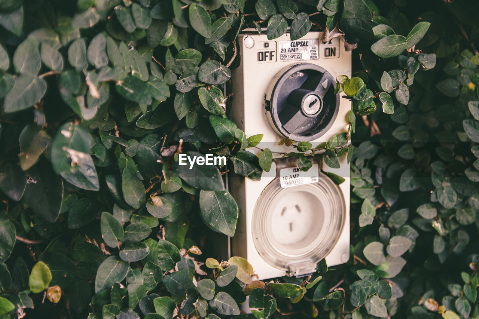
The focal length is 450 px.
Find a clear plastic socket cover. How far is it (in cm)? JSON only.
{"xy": [298, 222], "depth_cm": 40.4}
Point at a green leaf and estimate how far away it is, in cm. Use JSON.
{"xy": [75, 156], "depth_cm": 30.1}
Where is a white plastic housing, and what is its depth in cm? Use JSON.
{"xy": [259, 122], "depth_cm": 36.2}
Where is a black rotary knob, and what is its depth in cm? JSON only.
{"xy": [304, 102], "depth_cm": 35.7}
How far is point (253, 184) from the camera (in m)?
0.372
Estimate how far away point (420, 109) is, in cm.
43.6
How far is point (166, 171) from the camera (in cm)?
34.1
